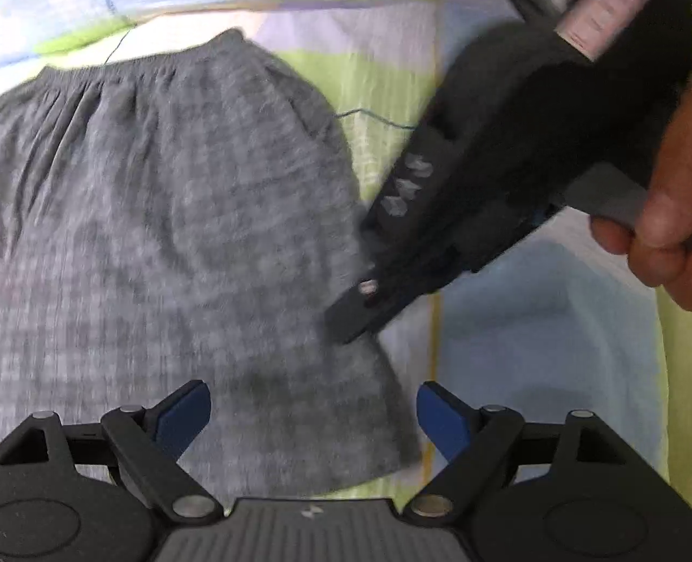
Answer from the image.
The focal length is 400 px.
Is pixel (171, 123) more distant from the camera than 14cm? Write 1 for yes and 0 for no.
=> 1
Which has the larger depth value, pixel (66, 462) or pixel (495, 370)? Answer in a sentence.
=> Pixel (495, 370) is further.
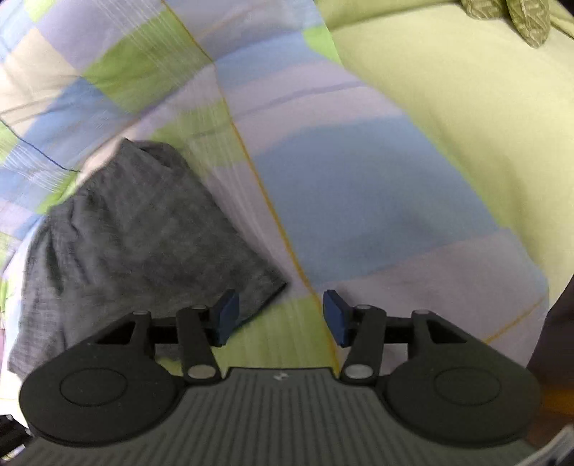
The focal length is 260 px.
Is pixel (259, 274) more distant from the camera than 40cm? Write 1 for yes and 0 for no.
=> 0
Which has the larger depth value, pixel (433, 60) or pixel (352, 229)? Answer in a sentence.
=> Pixel (433, 60) is further.
